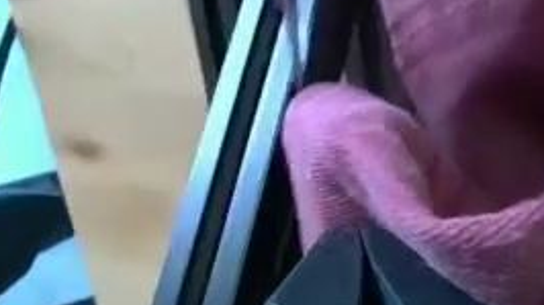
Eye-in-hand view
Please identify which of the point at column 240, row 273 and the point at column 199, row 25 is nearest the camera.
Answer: the point at column 240, row 273
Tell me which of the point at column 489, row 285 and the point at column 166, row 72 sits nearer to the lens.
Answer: the point at column 489, row 285
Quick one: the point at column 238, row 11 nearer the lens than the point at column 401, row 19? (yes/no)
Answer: no
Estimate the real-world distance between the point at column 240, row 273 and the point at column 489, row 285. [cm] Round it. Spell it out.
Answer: six centimetres
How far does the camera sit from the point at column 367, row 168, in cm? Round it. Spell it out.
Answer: eleven centimetres
